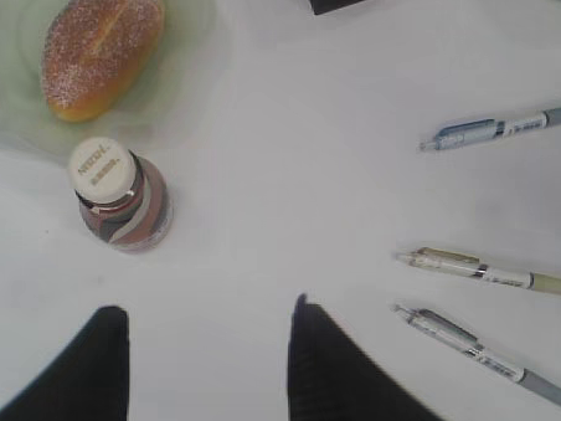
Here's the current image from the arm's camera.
To reach the blue-grey pen at x=483, y=131, the hand has to go right.
Before approaching the bread at x=102, y=40, the arm must first move 6.9 centimeters to the left and 1.7 centimeters up.
The bread at x=102, y=40 lies ahead of the gripper tips, along the gripper axis, by 32.1 centimeters.
Counting only the direction the gripper points, the blue-grey pen at x=483, y=131 is ahead of the jaw tips by 34.1 centimeters.
